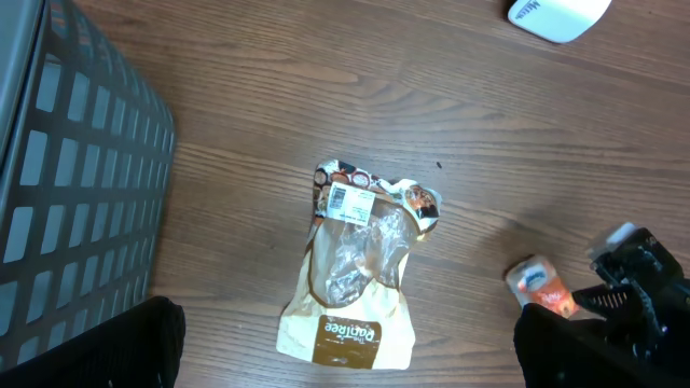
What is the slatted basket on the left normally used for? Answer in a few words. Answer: Holding or storing things.
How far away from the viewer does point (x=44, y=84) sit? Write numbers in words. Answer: Sixteen centimetres
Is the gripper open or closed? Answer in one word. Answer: Open
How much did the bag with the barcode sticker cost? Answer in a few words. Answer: Can't tell from the photo.
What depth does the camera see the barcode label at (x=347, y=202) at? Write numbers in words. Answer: Thirty-eight centimetres
